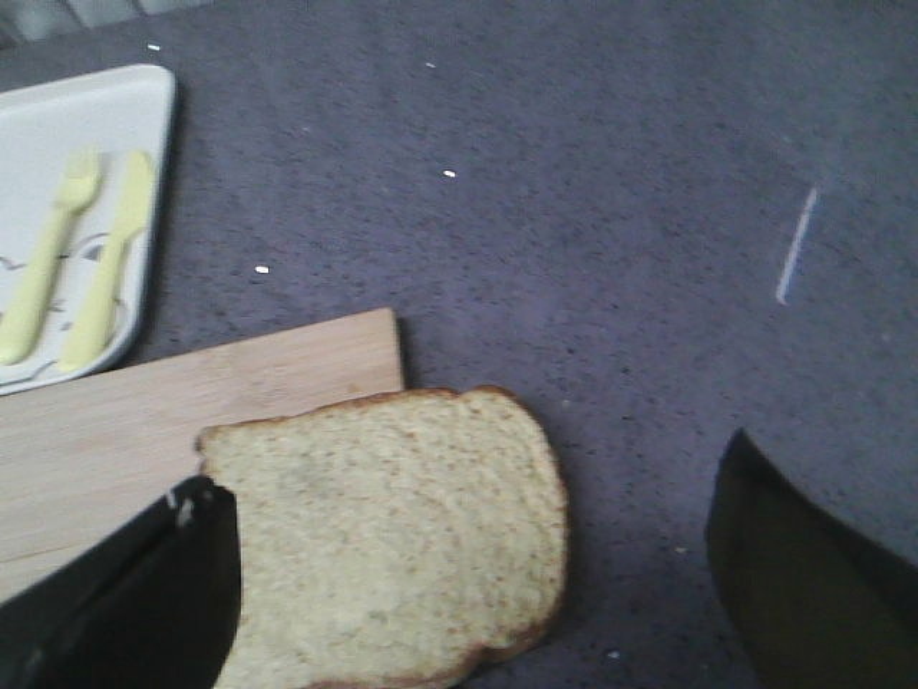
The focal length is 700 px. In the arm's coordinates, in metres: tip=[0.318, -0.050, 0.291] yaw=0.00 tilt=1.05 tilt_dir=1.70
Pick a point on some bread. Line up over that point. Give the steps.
Bread: pixel (403, 516)
Going straight down, the gripper lands: below the image
Offset right in the image: about -0.056 m
Offset up in the image: about 0.065 m
Image right, in the arm's axes = (cos(yaw), sin(yaw)) = (cos(0.00), sin(0.00)) = (1.000, 0.000)
Image up, in the arm's axes = (-sin(yaw), cos(yaw)) = (0.000, 1.000)
Move = offset right * image right + offset up * image up = -0.056 * (1.000, 0.000) + 0.065 * (0.000, 1.000) = (-0.056, 0.065) m
New position = tip + move = (0.318, -0.050) + (-0.056, 0.065) = (0.262, 0.015) m
Distance to move = sqrt((-0.056)^2 + 0.065^2) = 0.086 m
Lined up already (within 0.02 m)? 0.086 >= 0.02, so no
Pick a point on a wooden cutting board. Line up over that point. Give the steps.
Wooden cutting board: pixel (93, 445)
Going straight down, the gripper lands: below the image
Offset right in the image: about -0.208 m
Offset up in the image: about 0.119 m
Image right, in the arm's axes = (cos(yaw), sin(yaw)) = (cos(0.00), sin(0.00)) = (1.000, 0.000)
Image up, in the arm's axes = (-sin(yaw), cos(yaw)) = (0.000, 1.000)
Move = offset right * image right + offset up * image up = -0.208 * (1.000, 0.000) + 0.119 * (0.000, 1.000) = (-0.208, 0.119) m
New position = tip + move = (0.318, -0.050) + (-0.208, 0.119) = (0.110, 0.069) m
Distance to move = sqrt((-0.208)^2 + 0.119^2) = 0.240 m
Lined up already (within 0.02 m)? 0.240 >= 0.02, so no
